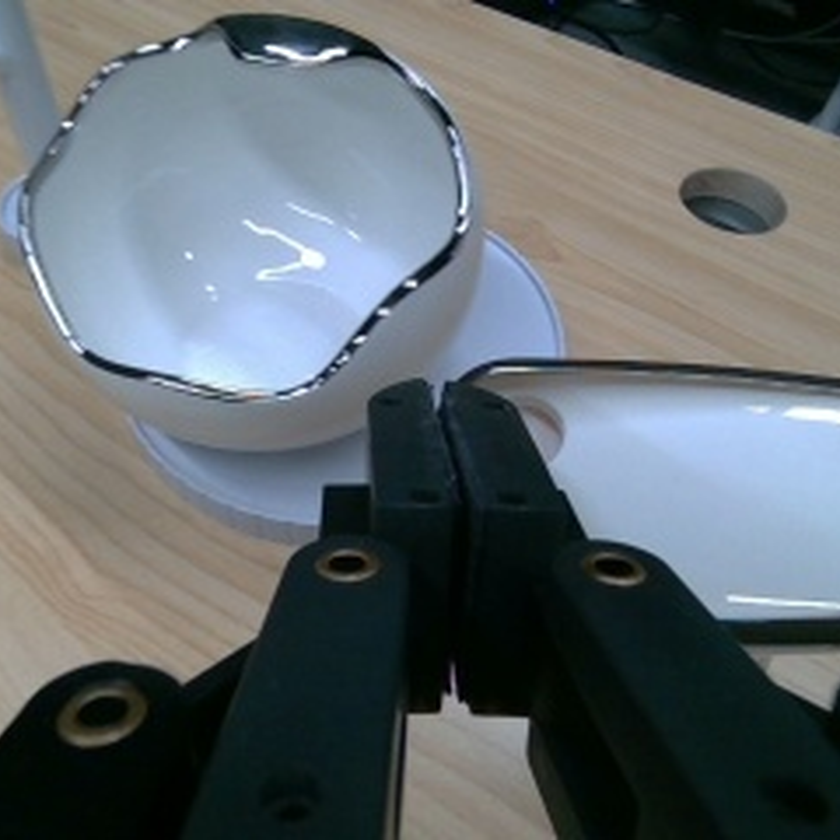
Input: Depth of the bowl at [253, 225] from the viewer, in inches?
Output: ~10.9in
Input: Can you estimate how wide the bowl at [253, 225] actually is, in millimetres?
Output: ~135mm
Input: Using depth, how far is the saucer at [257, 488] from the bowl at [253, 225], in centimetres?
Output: ~9.8cm
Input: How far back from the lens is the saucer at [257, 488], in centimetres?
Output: ~24.9cm
